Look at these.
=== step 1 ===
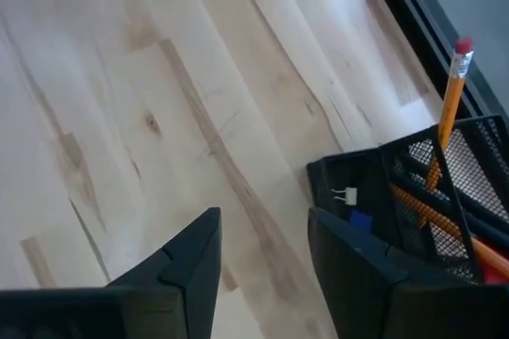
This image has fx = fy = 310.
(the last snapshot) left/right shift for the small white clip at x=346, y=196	right by 8.2 cm
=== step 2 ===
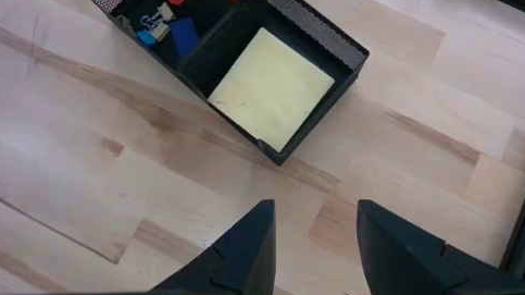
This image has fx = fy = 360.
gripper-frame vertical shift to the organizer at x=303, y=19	up by 5.7 cm
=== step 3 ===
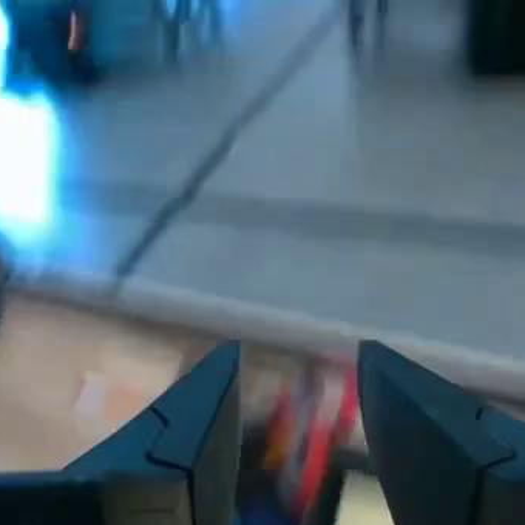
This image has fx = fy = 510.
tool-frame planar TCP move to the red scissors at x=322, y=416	right by 3.7 cm and down by 20.1 cm
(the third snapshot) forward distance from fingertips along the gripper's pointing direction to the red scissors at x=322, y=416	25.4 cm
